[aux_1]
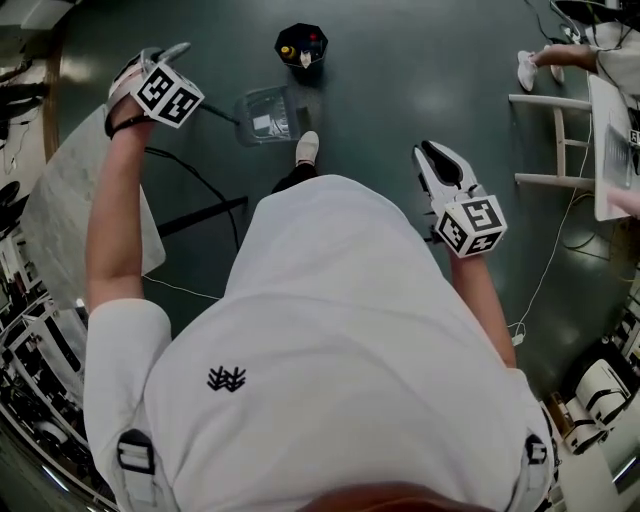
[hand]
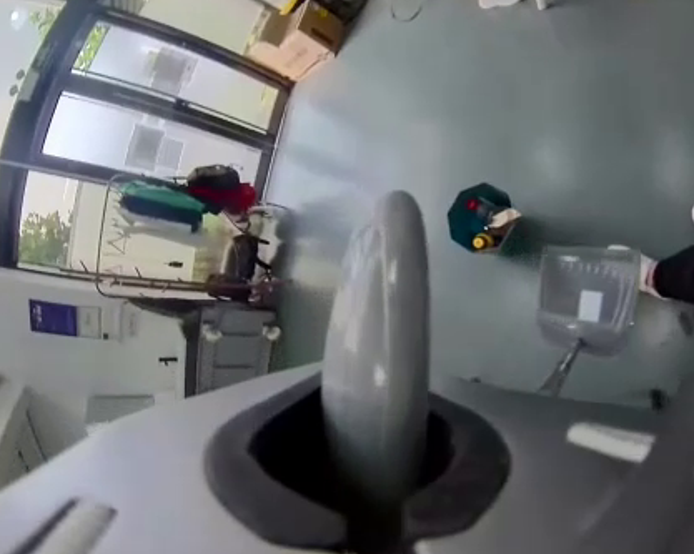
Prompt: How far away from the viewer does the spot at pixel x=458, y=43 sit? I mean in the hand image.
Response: Roughly 977 millimeters.

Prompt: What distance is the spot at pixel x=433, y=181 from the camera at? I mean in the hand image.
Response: It's 1140 millimeters away.

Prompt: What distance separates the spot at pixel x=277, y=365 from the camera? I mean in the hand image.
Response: Its depth is about 2158 millimeters.

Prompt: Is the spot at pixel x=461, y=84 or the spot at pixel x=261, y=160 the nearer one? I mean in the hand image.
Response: Pretty sure it's the spot at pixel x=461, y=84.

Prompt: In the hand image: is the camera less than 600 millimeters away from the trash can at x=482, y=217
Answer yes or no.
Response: no

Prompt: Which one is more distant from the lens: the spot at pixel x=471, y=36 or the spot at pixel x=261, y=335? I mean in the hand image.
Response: Looks like the spot at pixel x=261, y=335.

